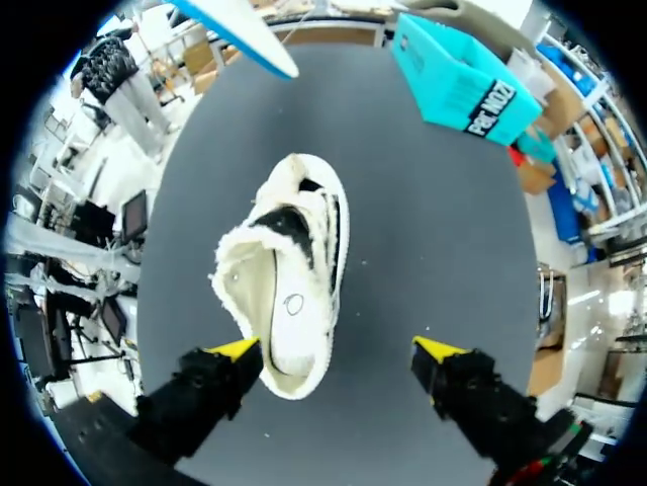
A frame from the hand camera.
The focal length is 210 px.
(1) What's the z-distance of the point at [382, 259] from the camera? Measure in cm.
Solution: 24.8
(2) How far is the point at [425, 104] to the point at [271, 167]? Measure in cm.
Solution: 28.8
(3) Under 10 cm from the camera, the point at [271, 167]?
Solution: no
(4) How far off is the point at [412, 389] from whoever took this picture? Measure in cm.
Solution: 21.9
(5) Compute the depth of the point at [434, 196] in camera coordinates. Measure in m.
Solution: 0.268
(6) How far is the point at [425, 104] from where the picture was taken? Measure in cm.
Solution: 27.8
